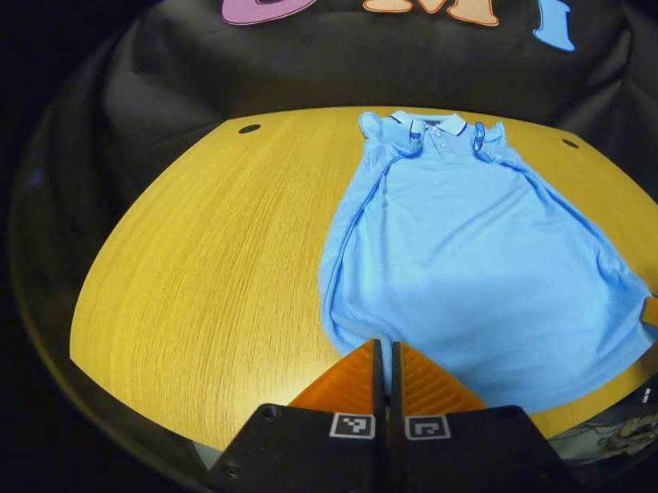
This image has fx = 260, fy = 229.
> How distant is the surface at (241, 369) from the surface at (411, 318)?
14.2 cm.
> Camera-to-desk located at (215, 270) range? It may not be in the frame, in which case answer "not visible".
24.3 cm.
